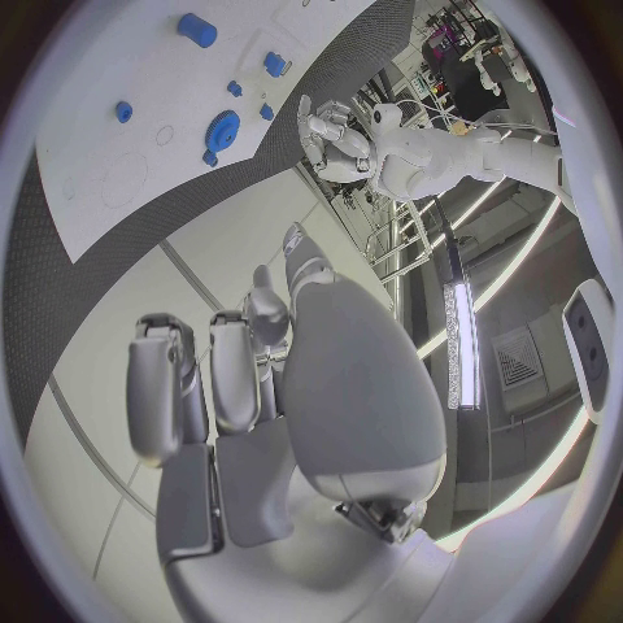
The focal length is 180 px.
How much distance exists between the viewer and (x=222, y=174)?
321 millimetres

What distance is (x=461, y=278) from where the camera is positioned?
1.671 feet

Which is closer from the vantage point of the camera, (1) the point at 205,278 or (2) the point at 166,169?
(2) the point at 166,169

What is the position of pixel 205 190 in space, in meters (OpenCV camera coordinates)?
(-0.218, -0.211, 0.310)

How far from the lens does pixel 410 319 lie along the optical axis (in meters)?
2.723

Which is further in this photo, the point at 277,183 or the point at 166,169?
the point at 277,183

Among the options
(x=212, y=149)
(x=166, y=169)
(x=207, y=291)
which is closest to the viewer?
(x=166, y=169)

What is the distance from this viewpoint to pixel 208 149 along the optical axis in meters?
0.214

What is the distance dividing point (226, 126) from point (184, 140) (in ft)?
0.215

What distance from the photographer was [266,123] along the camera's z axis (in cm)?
28.6

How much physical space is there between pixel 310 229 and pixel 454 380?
3.851 feet

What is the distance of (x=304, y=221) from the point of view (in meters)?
1.264

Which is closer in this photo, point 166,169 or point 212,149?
point 166,169

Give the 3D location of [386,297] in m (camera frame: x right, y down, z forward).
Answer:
(0.675, -0.095, 1.406)

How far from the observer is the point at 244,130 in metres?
0.253

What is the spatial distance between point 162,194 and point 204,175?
9.7 cm

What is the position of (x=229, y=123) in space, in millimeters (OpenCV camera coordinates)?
(-117, -228, 193)

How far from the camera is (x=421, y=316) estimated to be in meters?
2.553

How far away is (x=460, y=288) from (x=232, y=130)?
2.507ft

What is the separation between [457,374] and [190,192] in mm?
811

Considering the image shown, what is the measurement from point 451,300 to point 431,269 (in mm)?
2907

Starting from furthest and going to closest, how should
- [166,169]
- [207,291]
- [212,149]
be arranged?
1. [207,291]
2. [212,149]
3. [166,169]

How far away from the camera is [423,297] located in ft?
8.741
